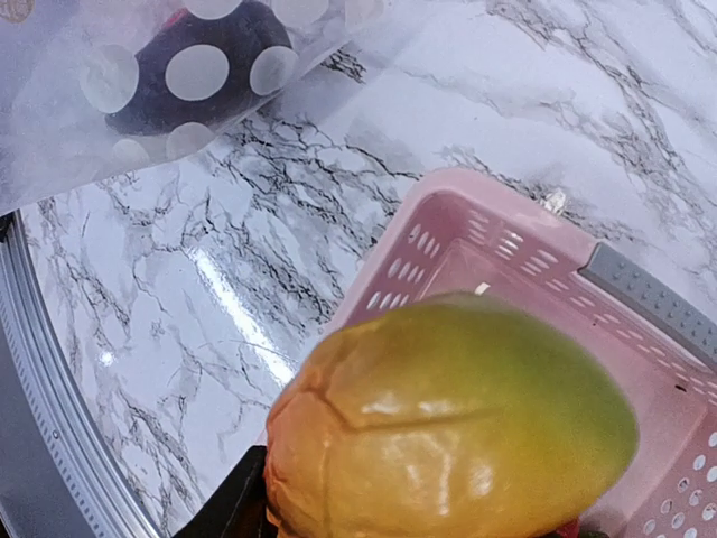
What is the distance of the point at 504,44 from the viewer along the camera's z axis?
20.3 cm

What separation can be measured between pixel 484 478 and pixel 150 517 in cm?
36.2

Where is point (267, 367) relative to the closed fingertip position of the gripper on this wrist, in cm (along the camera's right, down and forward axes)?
(-5.4, 1.3, 14.6)

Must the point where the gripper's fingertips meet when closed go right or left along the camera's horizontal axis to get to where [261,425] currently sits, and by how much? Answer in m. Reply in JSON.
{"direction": "left", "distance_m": 0.060}

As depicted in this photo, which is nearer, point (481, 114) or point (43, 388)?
point (481, 114)

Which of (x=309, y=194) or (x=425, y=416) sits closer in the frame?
(x=425, y=416)

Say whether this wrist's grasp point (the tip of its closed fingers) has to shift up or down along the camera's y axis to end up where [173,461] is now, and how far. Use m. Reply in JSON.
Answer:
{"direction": "down", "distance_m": 0.106}

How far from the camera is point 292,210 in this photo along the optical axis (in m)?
0.241

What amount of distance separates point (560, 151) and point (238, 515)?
0.221 metres

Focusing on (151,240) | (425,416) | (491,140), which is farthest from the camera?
(151,240)

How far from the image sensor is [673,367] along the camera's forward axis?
133 millimetres

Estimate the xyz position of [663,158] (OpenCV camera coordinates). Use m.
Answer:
(0.183, -0.062, 0.167)

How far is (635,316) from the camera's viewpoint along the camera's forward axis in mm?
116

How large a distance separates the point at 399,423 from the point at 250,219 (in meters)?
0.218

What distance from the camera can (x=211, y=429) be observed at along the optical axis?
0.252m

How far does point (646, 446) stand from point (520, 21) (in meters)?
0.270

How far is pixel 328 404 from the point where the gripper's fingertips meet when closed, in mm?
45

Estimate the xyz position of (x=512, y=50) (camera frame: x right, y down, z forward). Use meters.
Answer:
(0.102, -0.134, 0.201)

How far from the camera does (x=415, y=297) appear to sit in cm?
20.7

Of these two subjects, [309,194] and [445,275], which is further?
[309,194]

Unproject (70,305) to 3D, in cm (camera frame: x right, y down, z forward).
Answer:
(-28.5, 4.0, 32.2)

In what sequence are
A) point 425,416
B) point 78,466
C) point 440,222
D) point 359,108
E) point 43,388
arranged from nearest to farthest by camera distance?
point 425,416, point 440,222, point 359,108, point 78,466, point 43,388

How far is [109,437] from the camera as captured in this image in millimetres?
292

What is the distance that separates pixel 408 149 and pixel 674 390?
0.693ft

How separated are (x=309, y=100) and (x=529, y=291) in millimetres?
183

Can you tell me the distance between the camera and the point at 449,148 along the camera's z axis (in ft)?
0.693

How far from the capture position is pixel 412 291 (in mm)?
191
